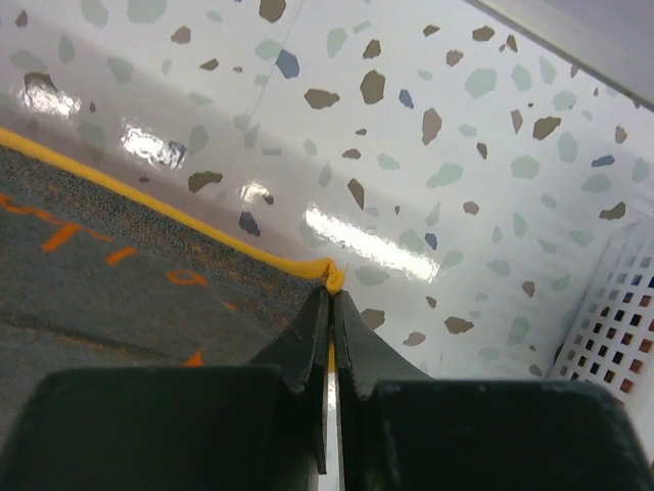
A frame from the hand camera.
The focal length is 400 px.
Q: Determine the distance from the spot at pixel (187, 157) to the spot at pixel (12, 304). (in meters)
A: About 0.121 m, straight-line.
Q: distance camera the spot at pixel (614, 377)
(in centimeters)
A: I'd estimate 19.6 cm.
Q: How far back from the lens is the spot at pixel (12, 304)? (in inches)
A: That's 8.3 in.
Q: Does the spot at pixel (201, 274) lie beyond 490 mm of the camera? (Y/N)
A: N
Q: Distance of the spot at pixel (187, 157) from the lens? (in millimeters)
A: The spot at pixel (187, 157) sits about 222 mm away.
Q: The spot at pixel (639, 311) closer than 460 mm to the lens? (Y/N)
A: Y
